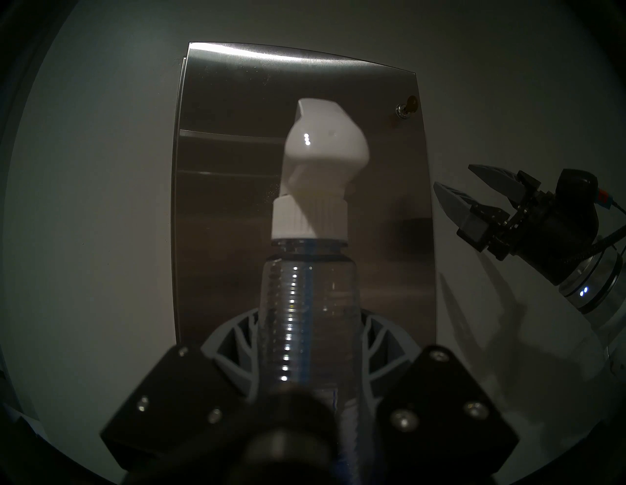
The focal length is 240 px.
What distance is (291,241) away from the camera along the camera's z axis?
0.310 ft

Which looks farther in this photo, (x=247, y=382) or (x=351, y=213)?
(x=351, y=213)

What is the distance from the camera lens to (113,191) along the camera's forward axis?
0.254m

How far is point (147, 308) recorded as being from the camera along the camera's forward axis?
26.0 cm

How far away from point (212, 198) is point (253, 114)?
0.104 m

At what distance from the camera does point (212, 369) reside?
70mm

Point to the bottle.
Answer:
[305, 304]

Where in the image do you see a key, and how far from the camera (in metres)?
(410, 103), 0.276 metres

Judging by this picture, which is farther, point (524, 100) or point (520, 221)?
point (524, 100)

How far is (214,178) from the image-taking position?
9.32 inches

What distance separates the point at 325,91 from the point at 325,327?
11.05 inches

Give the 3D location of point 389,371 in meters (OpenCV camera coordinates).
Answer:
(0.026, 0.042, 0.075)

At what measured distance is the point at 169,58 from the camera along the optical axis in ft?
0.892

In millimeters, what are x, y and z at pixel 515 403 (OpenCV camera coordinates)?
(450, 355, 411)

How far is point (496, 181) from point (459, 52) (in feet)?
1.152

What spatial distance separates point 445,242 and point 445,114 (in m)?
0.229

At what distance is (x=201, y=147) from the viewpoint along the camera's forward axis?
23.4 cm

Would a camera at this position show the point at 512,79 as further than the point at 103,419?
Yes

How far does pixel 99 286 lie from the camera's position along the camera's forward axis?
0.808ft
